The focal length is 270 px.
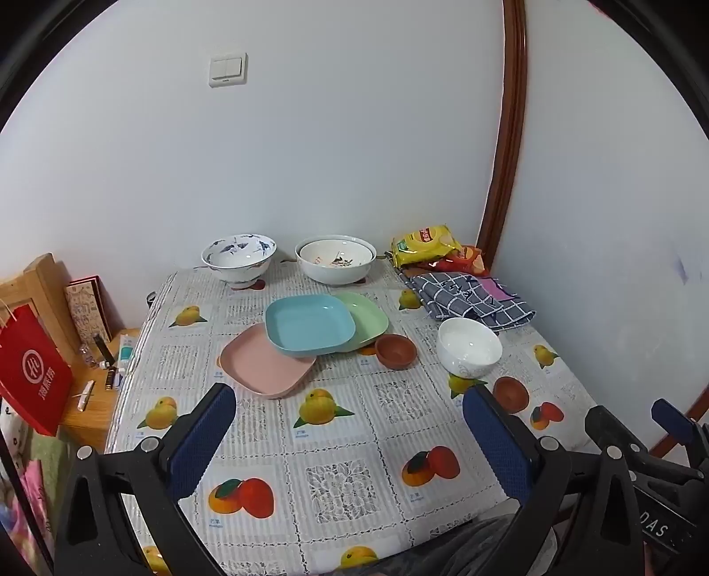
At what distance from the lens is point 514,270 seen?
0.764 metres

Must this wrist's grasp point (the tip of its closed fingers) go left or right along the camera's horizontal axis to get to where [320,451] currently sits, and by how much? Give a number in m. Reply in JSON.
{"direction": "left", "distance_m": 0.038}

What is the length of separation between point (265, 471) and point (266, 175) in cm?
62.3

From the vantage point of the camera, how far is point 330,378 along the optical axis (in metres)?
0.423

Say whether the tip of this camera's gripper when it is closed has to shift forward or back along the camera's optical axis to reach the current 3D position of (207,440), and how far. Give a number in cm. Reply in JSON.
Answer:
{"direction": "back", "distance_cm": 5.5}

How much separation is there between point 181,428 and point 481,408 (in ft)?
0.356

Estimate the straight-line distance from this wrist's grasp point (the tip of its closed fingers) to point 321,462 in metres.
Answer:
0.240

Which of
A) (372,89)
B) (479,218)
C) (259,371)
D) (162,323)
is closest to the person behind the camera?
(259,371)

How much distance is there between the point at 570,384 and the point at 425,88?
0.801 metres

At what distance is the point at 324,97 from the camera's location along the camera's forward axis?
508 mm

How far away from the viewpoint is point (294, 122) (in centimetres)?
53.2

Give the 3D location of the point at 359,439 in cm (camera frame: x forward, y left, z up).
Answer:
(33.8, -1.3, -17.6)

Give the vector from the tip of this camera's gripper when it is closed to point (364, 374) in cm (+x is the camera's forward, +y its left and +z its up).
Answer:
(30.4, -2.3, -7.3)

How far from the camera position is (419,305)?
0.606 meters

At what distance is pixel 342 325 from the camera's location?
1.504ft

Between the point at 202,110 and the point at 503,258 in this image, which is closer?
the point at 202,110

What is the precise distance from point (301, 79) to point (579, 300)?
884mm

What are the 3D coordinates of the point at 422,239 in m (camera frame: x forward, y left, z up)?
(0.700, -0.197, 0.186)

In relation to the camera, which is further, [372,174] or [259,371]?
[372,174]

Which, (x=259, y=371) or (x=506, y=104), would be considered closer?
(x=259, y=371)

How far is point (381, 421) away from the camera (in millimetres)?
363

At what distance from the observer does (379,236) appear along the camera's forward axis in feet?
2.544

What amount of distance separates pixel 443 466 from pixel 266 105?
0.782 meters

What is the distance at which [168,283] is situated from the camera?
23.26 inches

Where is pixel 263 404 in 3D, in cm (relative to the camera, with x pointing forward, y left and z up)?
(37.0, 12.6, -14.1)

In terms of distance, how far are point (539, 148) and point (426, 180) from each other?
0.380 m

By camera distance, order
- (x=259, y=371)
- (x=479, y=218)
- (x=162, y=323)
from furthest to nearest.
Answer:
(x=479, y=218), (x=162, y=323), (x=259, y=371)
